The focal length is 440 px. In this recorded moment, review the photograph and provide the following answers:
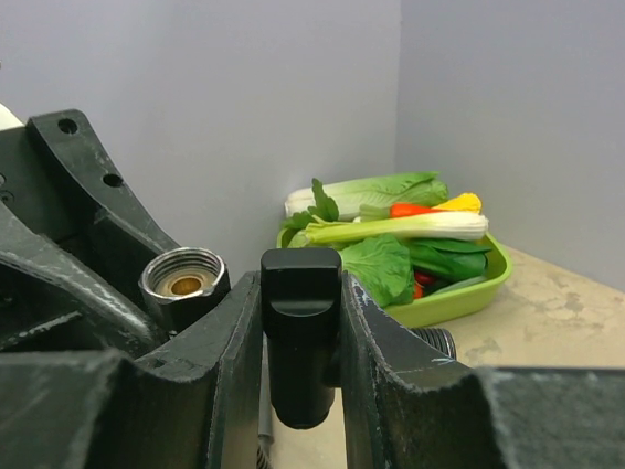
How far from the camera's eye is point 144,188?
2.023 ft

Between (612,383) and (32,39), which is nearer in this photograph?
(612,383)

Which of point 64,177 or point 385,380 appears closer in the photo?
point 385,380

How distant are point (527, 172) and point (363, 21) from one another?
1.283 ft

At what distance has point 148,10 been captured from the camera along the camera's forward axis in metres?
0.533

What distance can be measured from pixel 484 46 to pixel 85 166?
2.398 ft

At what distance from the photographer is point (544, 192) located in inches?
29.45

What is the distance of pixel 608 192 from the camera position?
2.207 ft

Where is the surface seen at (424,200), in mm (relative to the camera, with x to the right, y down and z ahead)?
(202, -62, 787)

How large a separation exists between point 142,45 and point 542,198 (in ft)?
2.214

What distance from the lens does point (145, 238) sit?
0.494 ft

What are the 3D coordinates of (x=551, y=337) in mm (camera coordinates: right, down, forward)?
(356, 153, 648)

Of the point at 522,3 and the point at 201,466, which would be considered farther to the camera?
the point at 522,3

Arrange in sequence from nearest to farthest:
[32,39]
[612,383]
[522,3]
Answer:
[612,383] < [32,39] < [522,3]

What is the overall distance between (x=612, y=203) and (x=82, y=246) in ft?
2.468

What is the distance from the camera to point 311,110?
763 mm

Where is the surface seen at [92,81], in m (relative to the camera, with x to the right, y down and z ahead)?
(-0.270, -0.188, 0.523)

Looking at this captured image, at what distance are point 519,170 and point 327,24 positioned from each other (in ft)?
1.368

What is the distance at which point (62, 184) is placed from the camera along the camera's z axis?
0.173 meters

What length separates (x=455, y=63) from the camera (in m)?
0.775

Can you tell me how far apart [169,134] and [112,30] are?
0.147 m

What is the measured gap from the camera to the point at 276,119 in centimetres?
72.2

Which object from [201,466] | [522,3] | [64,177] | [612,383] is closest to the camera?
[612,383]
